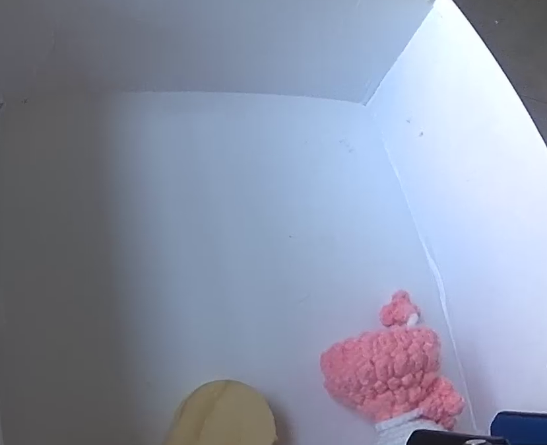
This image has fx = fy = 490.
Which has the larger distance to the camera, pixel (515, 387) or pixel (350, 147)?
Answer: Pixel (350, 147)
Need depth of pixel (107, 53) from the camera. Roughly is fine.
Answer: 263 millimetres
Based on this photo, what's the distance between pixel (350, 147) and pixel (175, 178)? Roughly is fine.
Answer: 121 millimetres
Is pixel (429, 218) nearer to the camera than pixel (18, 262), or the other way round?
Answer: Pixel (18, 262)
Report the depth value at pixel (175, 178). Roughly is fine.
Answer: 271 millimetres
